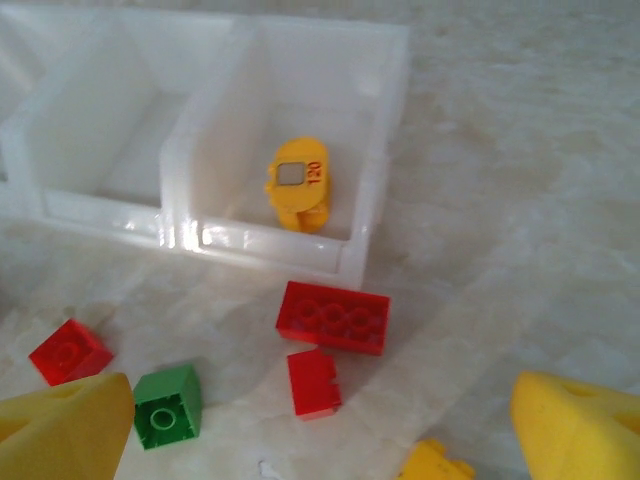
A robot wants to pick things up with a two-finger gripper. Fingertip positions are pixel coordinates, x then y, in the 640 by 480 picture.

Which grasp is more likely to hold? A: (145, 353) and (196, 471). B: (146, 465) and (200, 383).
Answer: A

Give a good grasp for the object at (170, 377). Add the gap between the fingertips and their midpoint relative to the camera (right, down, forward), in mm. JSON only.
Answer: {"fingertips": [[127, 417], [217, 394]], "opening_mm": 54, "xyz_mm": [-87, 95, 230]}

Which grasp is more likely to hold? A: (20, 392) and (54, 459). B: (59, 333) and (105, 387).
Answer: B

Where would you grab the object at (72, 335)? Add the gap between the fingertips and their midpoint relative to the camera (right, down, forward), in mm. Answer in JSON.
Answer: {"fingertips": [[30, 413], [121, 304]], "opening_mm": 80, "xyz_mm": [-156, 72, 252]}

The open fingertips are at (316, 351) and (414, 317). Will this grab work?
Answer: No

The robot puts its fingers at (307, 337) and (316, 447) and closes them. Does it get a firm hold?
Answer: Yes

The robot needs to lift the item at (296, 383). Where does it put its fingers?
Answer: [[277, 396], [356, 379]]

